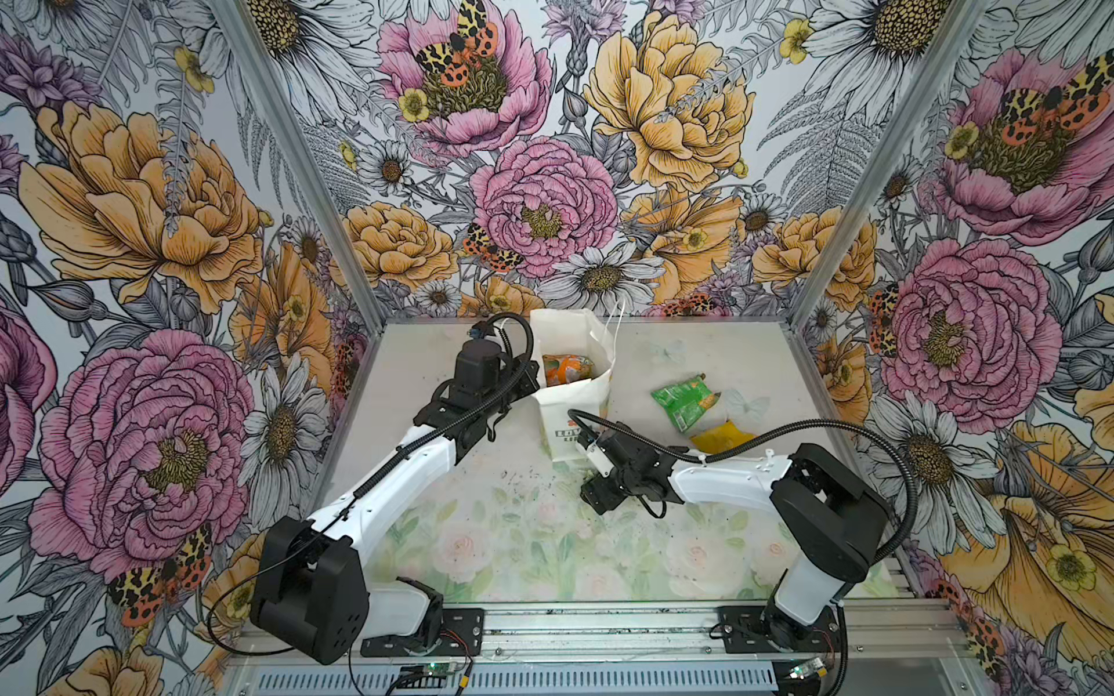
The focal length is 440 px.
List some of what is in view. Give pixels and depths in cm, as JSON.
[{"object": "orange snack bag", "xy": [558, 369], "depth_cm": 96.2}, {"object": "aluminium front rail", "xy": [515, 633], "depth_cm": 76.9}]
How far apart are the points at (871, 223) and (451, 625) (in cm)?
117.9
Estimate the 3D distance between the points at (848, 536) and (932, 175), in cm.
73.5
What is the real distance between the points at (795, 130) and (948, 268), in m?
0.386
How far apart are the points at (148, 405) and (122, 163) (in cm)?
31.0
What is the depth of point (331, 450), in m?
1.034
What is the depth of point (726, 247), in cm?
109.4
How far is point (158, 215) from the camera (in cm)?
60.5
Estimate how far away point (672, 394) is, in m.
1.021
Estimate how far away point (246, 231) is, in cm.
77.0
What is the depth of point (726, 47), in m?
0.788
